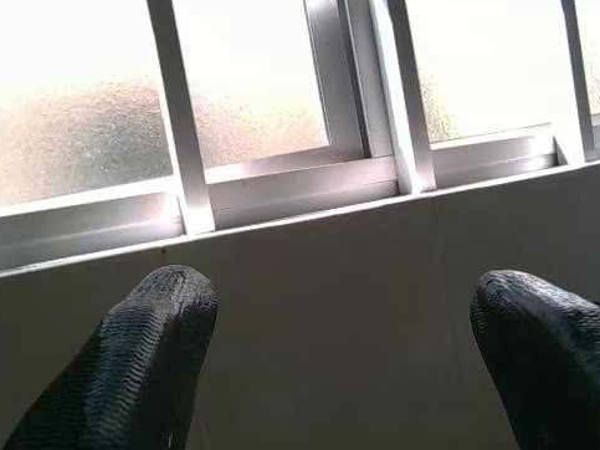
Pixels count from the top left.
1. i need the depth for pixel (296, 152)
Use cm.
46.6 centimetres.
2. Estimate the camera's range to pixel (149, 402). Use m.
0.065 metres.
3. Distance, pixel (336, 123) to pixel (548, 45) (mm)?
272 millimetres.
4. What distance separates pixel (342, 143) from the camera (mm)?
472 millimetres.
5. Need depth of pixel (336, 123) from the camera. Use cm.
47.4 centimetres.
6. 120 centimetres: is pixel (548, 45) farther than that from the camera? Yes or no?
No.
